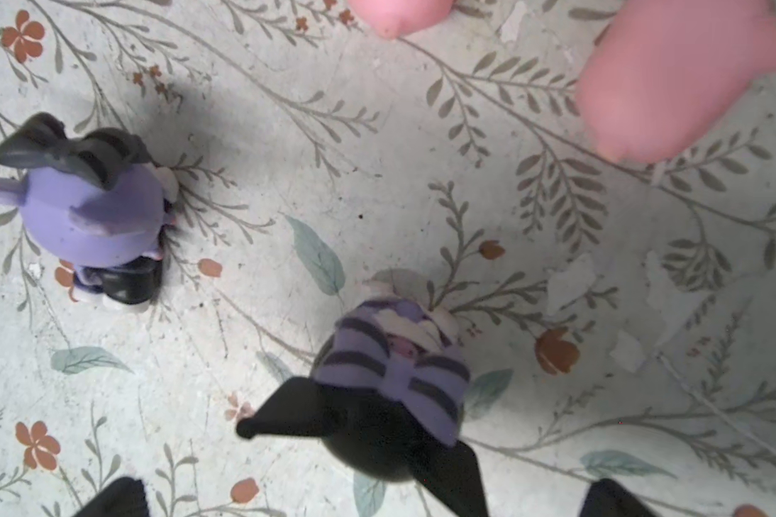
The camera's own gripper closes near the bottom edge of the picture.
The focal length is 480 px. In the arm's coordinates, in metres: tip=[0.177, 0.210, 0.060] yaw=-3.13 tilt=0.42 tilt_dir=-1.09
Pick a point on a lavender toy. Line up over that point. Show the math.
Lavender toy: pixel (383, 391)
Where the gripper would land: (367, 482)
Gap right in the picture ≈ 0.004 m
Gap up in the picture ≈ 0.021 m
Picture right, in the arm's axes = (cos(yaw), sin(yaw)) = (cos(-3.13), sin(-3.13)) = (-1.000, -0.012)
Picture up, in the arm's axes = (-sin(yaw), cos(yaw)) = (0.012, -1.000)
Move = gap right · picture right + gap up · picture up = 0.004 · (-1.000, -0.012) + 0.021 · (0.012, -1.000) = (-0.004, -0.021) m
Goal = tip + move = (0.177, 0.210) + (-0.004, -0.021) = (0.173, 0.189) m
Length of the move = √((-0.004)² + (-0.021)²) = 0.021 m
Lined up already (within 0.02 m)? 0.021 ≥ 0.02, so no
